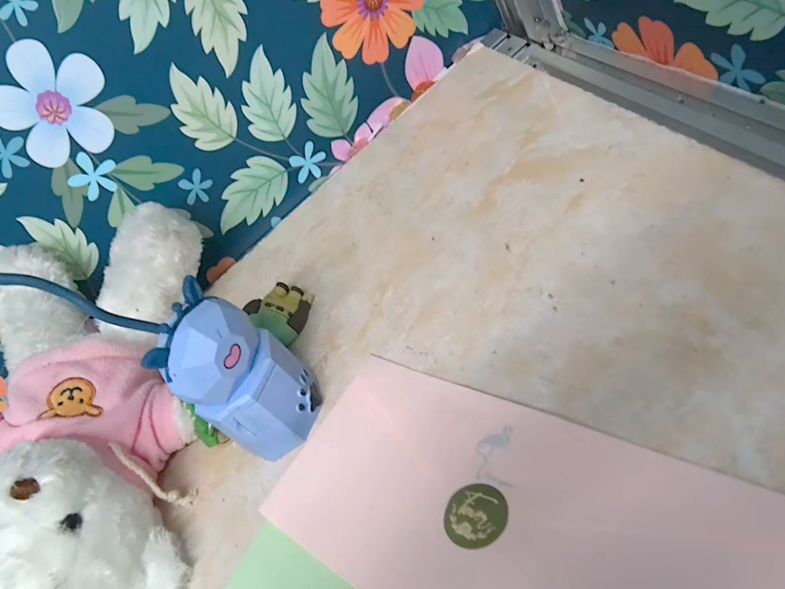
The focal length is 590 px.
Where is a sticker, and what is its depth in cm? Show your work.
Position in the image: (478, 508)
Edges: (444, 516), (508, 516)
Size in the image = 508 - 444 = 64 px
Physical size ≈ 2.9 cm
Depth = focal length · physical size / size in the image = 590 · 2.9 / 64 = 26.7 cm
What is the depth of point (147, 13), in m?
0.440
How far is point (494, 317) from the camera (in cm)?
32.5
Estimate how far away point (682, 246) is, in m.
0.284
